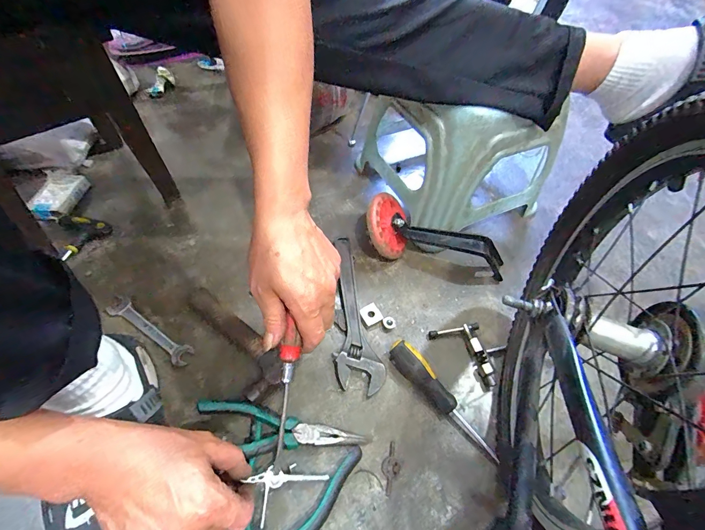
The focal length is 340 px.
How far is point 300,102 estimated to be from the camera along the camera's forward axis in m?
0.316

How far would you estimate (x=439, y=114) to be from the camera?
0.461 metres

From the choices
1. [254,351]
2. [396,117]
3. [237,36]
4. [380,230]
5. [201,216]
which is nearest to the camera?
[237,36]

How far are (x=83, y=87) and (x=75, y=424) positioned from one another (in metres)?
0.354

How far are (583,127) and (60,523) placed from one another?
1066mm

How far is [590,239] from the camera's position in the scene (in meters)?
0.378

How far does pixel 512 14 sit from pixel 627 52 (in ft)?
0.557

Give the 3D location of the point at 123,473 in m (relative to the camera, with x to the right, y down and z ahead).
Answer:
(-0.170, 0.155, 0.252)

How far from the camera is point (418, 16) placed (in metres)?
0.411

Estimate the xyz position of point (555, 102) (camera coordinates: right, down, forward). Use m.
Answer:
(0.263, -0.211, 0.441)

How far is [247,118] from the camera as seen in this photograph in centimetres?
30.7

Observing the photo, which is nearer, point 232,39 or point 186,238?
point 232,39

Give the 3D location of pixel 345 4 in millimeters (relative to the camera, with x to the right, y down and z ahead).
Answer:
(-8, -304, 396)

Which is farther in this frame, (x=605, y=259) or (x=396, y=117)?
(x=396, y=117)

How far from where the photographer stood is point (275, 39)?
28.7 cm

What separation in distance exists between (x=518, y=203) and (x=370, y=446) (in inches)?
18.27

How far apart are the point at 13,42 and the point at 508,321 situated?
2.118 feet

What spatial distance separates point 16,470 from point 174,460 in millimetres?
94

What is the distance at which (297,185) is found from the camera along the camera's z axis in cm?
31.8

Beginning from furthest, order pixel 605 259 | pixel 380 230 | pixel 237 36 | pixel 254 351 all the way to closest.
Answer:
pixel 380 230
pixel 254 351
pixel 605 259
pixel 237 36

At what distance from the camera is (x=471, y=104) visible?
44.1 centimetres

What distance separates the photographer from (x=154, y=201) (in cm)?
67.3

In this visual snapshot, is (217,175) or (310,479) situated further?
(217,175)
